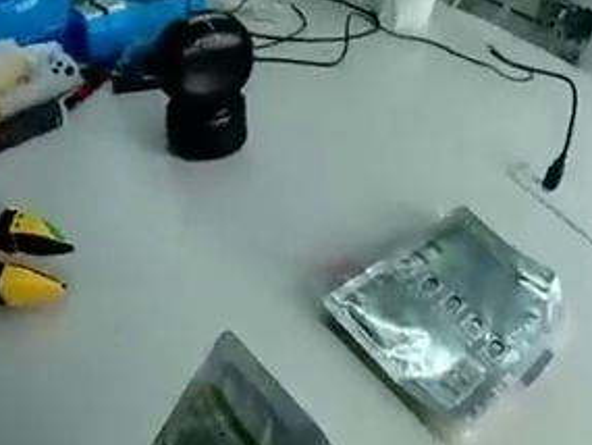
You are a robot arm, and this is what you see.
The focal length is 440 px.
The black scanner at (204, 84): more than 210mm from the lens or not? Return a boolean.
true
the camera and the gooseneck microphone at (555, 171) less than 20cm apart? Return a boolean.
false
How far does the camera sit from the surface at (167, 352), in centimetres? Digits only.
26.5
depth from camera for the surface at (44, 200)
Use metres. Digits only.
0.379
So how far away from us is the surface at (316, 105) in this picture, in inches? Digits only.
20.4
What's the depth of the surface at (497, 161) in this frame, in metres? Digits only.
0.456
